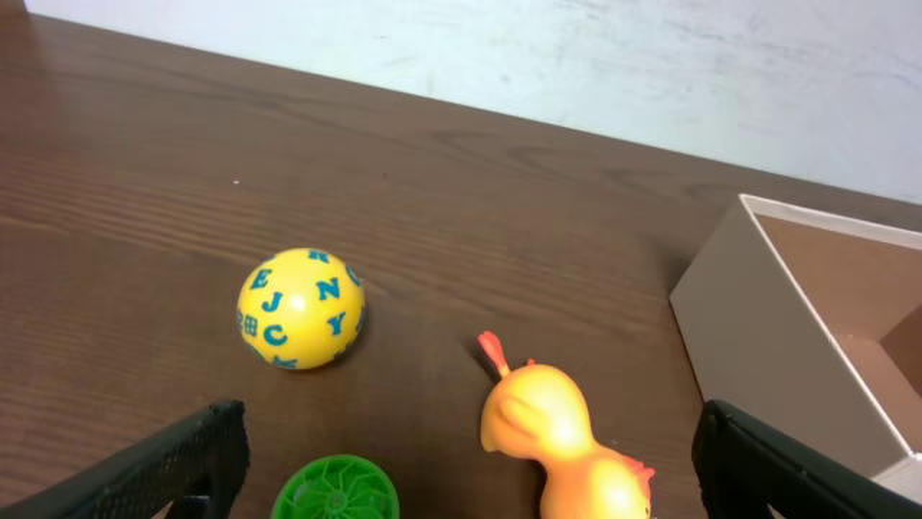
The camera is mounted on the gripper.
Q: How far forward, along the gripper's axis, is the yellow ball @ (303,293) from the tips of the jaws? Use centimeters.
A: Approx. 12.8 cm
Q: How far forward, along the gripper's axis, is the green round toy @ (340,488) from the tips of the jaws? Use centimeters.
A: Approx. 6.5 cm
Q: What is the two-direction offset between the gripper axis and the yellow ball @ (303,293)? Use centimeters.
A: Left: 7.8 cm / down: 4.3 cm
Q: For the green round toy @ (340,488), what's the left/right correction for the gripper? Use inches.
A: Left: 2.1 in
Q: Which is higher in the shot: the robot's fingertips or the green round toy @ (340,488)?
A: The robot's fingertips
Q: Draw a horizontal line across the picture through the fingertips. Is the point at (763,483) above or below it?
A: Below
